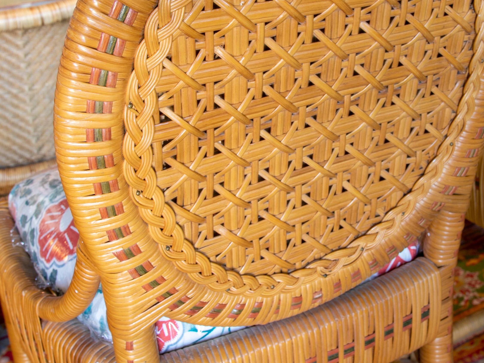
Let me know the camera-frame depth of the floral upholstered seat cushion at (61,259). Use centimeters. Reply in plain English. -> The z-distance from the camera to the floral upholstered seat cushion at (61,259) is 123.6 centimeters.
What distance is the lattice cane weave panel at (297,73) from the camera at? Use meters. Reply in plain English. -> The camera sees the lattice cane weave panel at (297,73) at a depth of 0.961 meters.
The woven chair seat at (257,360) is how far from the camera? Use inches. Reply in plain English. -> The depth of the woven chair seat at (257,360) is 43.1 inches.
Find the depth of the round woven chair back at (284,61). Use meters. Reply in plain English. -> The range from the camera to the round woven chair back at (284,61) is 0.939 meters.
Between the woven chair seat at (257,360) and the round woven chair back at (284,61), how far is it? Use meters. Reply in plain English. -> In the real scene, the round woven chair back at (284,61) and the woven chair seat at (257,360) are separated by 0.338 meters, point to point.
